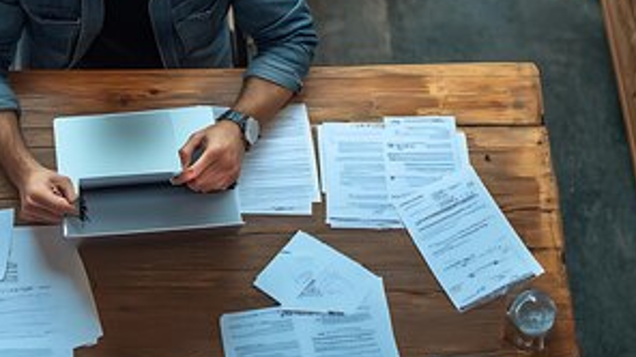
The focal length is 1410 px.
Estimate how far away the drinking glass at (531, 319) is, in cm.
234.4
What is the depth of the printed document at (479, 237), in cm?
247.5
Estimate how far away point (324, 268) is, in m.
2.434
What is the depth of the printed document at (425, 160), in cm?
257.6
